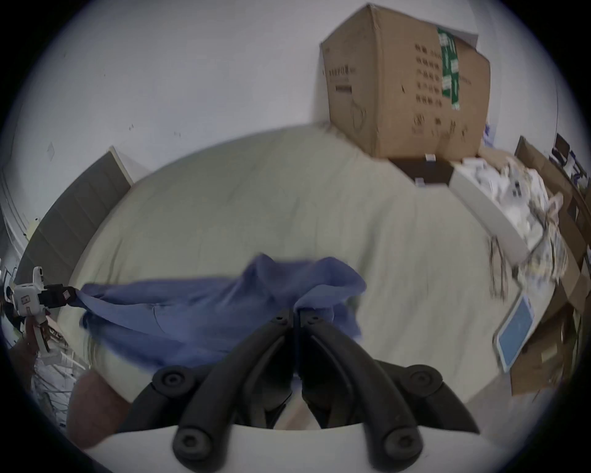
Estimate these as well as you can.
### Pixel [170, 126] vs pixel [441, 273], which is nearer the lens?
pixel [441, 273]

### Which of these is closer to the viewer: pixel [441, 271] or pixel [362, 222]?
pixel [441, 271]

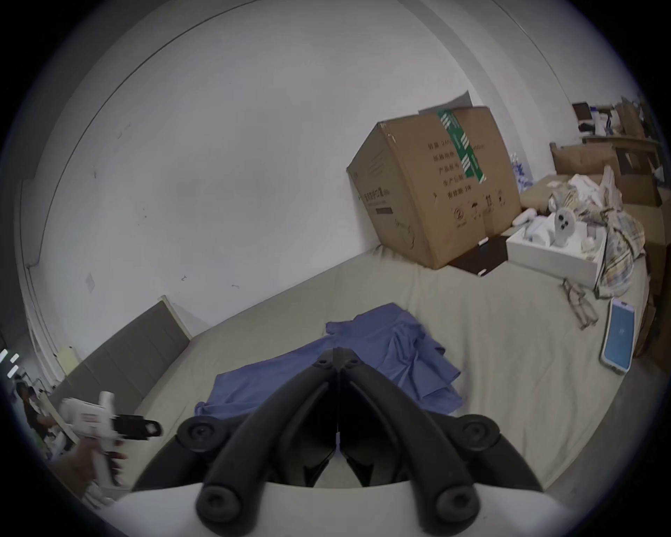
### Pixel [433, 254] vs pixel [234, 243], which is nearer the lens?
pixel [433, 254]

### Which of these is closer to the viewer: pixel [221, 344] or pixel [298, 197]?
pixel [221, 344]

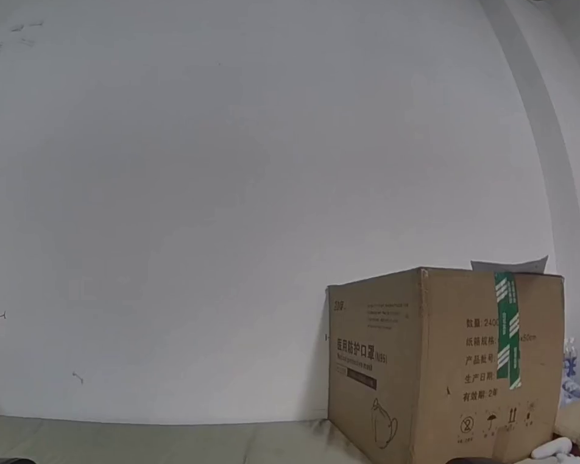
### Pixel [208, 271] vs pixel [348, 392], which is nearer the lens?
pixel [348, 392]

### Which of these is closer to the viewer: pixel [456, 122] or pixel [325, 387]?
pixel [325, 387]

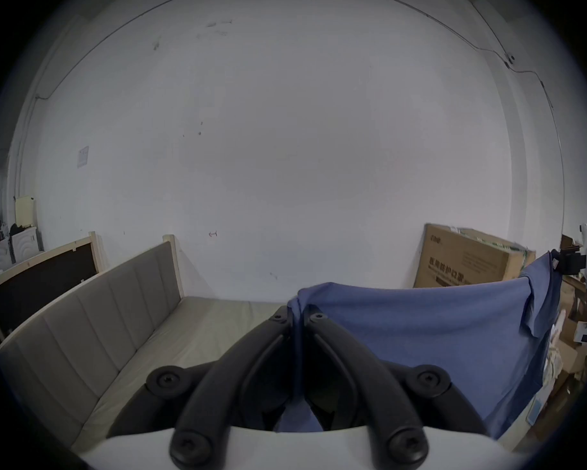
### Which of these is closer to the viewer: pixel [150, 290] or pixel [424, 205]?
pixel [150, 290]

